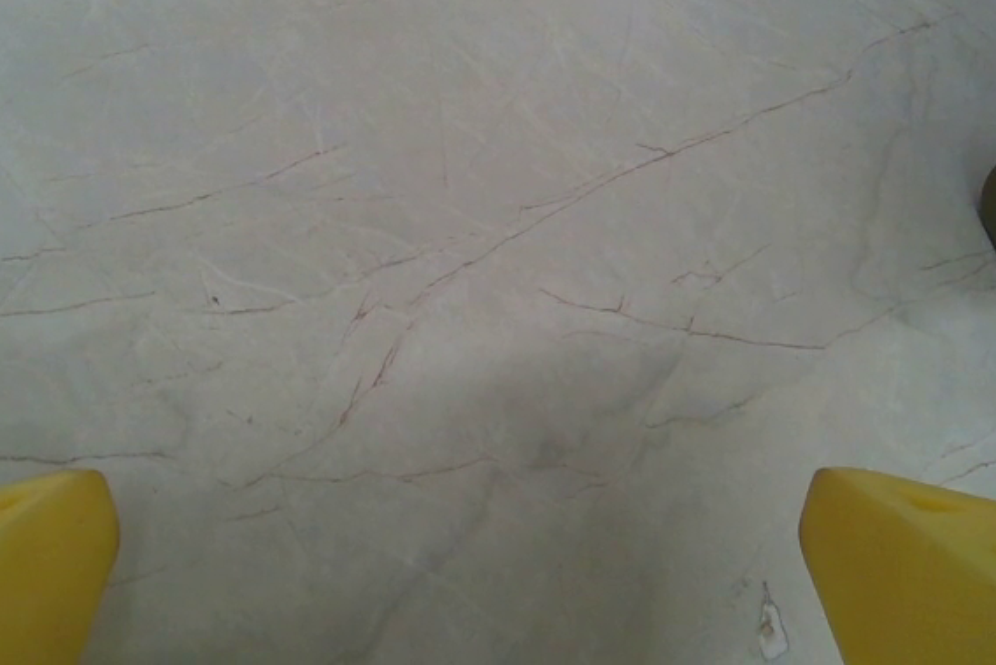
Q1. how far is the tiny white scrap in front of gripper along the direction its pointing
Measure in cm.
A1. 0.8

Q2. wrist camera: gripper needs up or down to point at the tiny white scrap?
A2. down

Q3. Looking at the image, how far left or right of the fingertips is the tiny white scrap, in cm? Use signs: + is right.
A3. 5.4

